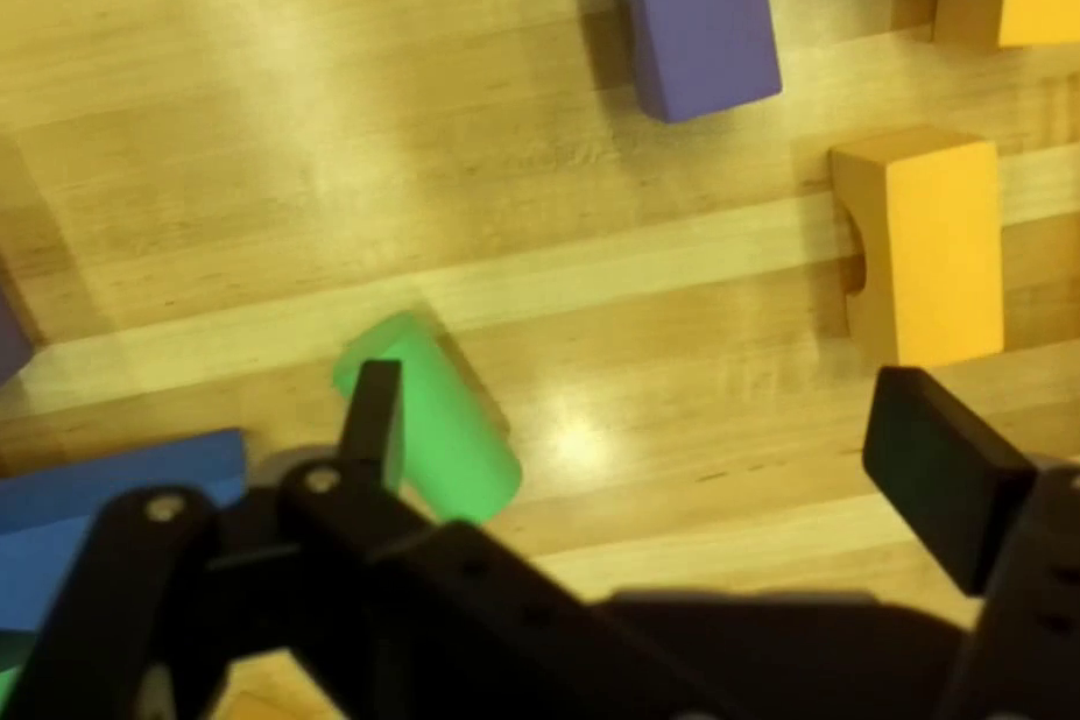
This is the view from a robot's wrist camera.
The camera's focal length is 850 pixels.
Question: Along the image's horizontal, which way should someone push the orange block @ x=919, y=174 to move it toward the green cylinder @ x=464, y=473, right or left?
Answer: left

Question: With a horizontal ruler's zero at the left edge of the photo, which has the smaller reading, the orange block @ x=919, y=174 or the green cylinder @ x=464, y=473?
Answer: the green cylinder

